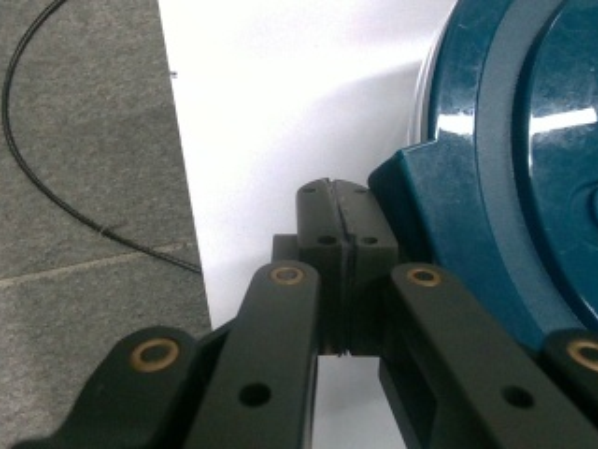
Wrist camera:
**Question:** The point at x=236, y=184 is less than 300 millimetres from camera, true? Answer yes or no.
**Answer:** Yes.

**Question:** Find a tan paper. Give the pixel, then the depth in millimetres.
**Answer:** I can't find the tan paper in this picture.

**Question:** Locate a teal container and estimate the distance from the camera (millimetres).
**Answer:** x=563, y=188, 98 millimetres

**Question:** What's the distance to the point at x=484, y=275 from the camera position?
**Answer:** Approximately 93 millimetres.

